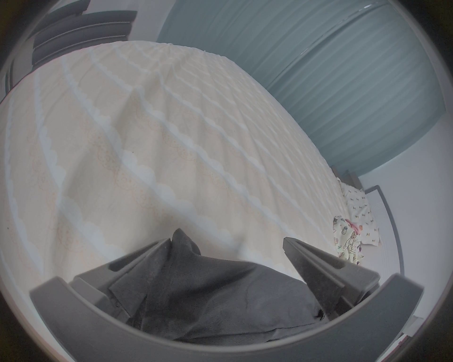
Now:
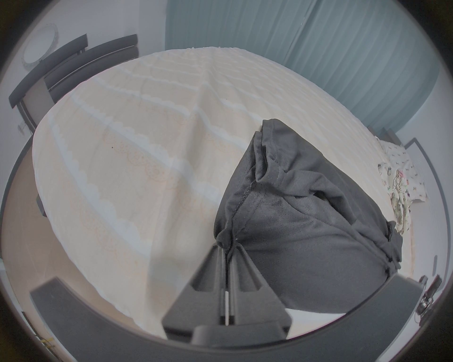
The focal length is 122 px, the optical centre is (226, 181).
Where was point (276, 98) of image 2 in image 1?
[227, 145]
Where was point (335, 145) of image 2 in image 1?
[286, 221]
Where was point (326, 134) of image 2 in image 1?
[279, 206]
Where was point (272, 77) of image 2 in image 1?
[242, 105]
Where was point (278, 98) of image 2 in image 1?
[230, 144]
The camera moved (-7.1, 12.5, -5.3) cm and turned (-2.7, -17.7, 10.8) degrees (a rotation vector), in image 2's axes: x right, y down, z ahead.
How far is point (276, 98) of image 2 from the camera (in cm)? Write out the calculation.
Match in image 1: (227, 145)
Lens distortion: too large to triangulate
Estimated depth ≈ 25.0 cm
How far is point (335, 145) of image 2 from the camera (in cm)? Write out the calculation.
Match in image 1: (286, 221)
Lens distortion: too large to triangulate
Estimated depth ≈ 22.4 cm
